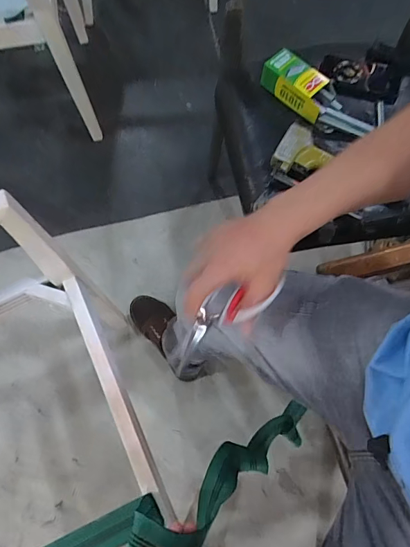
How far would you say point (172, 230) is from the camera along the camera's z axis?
119.7cm

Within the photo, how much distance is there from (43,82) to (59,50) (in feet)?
0.870

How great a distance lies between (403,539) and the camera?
433 millimetres

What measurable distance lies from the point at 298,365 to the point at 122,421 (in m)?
0.288

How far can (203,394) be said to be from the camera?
3.347 feet

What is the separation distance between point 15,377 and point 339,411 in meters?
0.909

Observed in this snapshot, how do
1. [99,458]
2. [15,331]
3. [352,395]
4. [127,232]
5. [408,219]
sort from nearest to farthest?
1. [352,395]
2. [408,219]
3. [99,458]
4. [15,331]
5. [127,232]

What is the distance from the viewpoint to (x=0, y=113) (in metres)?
1.457

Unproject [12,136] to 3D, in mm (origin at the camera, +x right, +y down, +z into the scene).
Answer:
(-650, -463, 1321)

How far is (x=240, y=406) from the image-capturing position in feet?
3.289

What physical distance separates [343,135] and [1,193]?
0.611 m

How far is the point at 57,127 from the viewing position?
4.382 ft

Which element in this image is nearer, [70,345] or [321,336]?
[321,336]

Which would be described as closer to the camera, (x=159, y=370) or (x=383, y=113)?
(x=383, y=113)

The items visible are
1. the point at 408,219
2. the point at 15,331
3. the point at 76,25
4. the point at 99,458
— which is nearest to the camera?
the point at 408,219

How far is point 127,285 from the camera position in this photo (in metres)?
1.134

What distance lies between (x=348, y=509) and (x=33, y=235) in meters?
0.578

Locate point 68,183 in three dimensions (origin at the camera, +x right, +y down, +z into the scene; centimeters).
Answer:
(-43.8, -28.8, 125.5)

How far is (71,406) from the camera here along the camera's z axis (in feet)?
3.319

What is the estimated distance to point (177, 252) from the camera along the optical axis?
3.770 ft

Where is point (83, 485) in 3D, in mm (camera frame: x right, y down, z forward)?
(-297, 517, 955)

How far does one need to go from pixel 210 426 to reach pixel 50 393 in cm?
43.0
